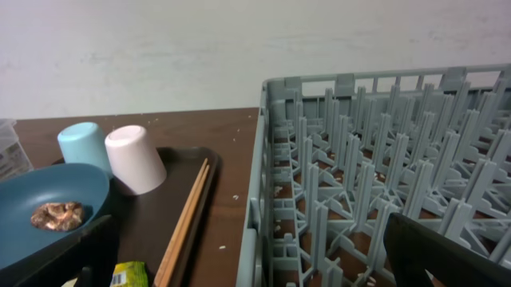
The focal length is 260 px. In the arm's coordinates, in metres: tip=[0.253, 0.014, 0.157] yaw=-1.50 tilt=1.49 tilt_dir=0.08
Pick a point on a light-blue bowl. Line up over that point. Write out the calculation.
Light-blue bowl: at (72, 182)
Spot straight below the gripper: below the picture
Gap right in the picture ≈ -0.277 m
Gap up in the picture ≈ 0.227 m
Picture right, in the arm's axes = (cos(yaw), sin(yaw)) = (cos(-1.50), sin(-1.50)) = (0.071, -0.997)
Picture up, in the arm's axes = (-sin(yaw), cos(yaw)) = (0.997, 0.071)
Move = gap right * picture right + gap up * picture up = -0.277 * (0.071, -0.997) + 0.227 * (0.997, 0.071) = (0.207, 0.292) m
Target = tip + move = (0.253, 0.014) + (0.207, 0.292) = (0.460, 0.306) m
Length of the move = sqrt(0.207^2 + 0.292^2) = 0.358 m
Lined up to begin with (within 0.02 m)? 0.358 >= 0.02, so no
